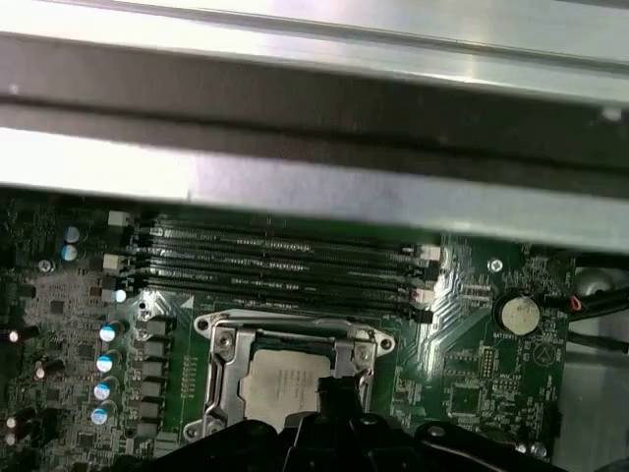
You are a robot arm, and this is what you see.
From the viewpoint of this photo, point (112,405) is 19.9 centimetres away.
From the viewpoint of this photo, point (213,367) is 19.6 centimetres away.
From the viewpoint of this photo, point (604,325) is 22.3 centimetres away.
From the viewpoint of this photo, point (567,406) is 22.0 centimetres away.
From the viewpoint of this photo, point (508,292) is 20.4 centimetres away.
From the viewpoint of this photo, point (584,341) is 22.2 centimetres away.
